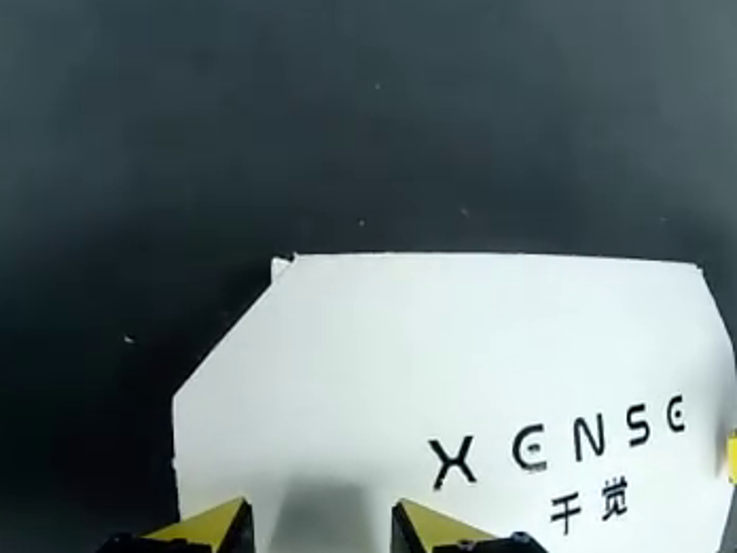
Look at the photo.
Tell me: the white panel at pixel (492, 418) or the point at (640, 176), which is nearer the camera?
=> The white panel at pixel (492, 418)
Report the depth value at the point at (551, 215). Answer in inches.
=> Roughly 7.9 inches
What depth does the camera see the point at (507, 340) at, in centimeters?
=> Roughly 14.9 centimeters
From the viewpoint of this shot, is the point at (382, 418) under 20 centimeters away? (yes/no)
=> Yes
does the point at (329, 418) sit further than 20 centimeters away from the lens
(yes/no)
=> No
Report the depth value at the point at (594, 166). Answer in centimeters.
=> Roughly 21.3 centimeters
